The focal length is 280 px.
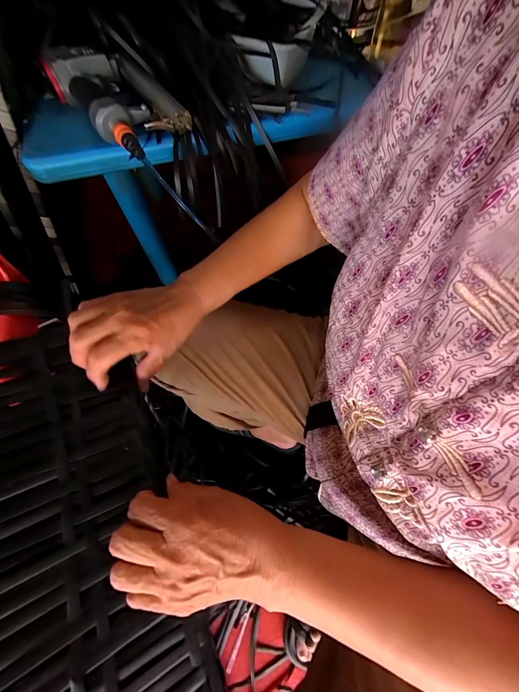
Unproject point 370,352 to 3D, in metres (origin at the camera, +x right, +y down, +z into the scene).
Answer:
(0.091, 0.006, 0.230)

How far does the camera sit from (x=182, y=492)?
0.257 metres

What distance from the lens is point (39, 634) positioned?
0.673 feet

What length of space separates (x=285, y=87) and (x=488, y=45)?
0.481 meters

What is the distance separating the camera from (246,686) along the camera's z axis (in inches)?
22.19

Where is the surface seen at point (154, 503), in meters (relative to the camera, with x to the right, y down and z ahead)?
(-0.081, 0.123, 0.217)

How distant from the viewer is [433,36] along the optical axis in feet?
0.519

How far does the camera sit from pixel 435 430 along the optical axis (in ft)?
0.587

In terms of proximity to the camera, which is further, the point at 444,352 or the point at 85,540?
the point at 85,540

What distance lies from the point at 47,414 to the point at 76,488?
77mm

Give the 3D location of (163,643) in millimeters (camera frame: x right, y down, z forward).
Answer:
(-76, 234, 219)

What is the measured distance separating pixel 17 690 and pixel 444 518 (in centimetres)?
31.0

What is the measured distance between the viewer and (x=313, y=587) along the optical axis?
0.208 metres

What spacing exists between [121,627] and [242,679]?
1.911ft

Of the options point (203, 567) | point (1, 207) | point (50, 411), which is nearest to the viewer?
point (203, 567)

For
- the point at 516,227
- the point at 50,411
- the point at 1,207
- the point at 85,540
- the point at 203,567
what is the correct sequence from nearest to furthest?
the point at 516,227 < the point at 203,567 < the point at 85,540 < the point at 50,411 < the point at 1,207

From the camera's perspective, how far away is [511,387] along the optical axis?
0.465 ft

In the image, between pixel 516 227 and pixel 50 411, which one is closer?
pixel 516 227

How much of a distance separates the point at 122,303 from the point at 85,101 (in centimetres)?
46.3

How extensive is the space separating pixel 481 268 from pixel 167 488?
0.296 m

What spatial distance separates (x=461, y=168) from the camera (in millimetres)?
155

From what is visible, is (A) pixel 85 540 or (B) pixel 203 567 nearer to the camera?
(B) pixel 203 567

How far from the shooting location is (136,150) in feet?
1.346
